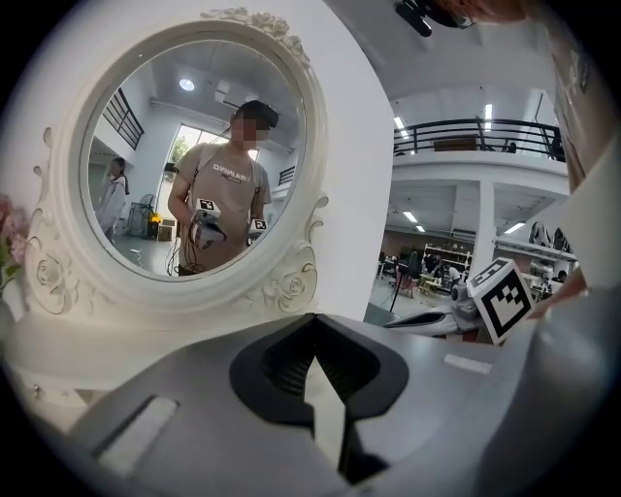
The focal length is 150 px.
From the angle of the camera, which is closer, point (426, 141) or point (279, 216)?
point (279, 216)

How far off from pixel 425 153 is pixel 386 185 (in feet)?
7.418

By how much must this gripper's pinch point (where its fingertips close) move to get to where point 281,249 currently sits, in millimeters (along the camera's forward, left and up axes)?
(186, 71, 44)

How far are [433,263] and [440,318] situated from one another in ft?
20.450

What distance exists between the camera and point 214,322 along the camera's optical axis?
0.784 feet

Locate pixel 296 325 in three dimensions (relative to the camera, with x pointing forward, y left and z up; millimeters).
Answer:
(87, 11, -52)

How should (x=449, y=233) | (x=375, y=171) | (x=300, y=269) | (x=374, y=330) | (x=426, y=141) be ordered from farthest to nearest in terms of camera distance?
(x=449, y=233), (x=426, y=141), (x=375, y=171), (x=300, y=269), (x=374, y=330)

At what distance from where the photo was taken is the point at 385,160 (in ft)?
2.280

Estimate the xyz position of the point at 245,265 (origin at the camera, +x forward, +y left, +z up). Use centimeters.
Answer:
(25.6, 12.6, -3.8)

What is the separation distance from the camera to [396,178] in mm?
2404

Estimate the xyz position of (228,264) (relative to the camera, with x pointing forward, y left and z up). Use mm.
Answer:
(249, 156, -36)

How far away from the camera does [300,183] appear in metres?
0.309

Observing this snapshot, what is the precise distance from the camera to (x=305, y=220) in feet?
1.057

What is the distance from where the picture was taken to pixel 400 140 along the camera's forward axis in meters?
2.468

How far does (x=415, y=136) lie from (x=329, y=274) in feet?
11.336

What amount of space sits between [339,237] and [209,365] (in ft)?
1.555

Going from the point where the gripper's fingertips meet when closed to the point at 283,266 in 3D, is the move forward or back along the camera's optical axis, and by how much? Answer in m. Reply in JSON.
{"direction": "forward", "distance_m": 0.207}

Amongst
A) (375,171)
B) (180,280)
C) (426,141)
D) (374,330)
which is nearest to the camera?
(374,330)

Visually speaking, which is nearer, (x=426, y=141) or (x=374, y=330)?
(x=374, y=330)

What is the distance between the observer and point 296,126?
29.2 cm

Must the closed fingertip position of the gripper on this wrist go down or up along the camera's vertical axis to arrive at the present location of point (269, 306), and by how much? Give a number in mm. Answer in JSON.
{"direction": "down", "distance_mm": 86}

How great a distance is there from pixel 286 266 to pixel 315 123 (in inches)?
13.49

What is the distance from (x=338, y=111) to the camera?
36.8cm

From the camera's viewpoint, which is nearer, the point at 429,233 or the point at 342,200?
the point at 342,200

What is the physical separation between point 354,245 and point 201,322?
1.786ft

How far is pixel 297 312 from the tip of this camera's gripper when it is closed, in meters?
0.288

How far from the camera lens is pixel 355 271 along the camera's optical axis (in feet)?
2.073
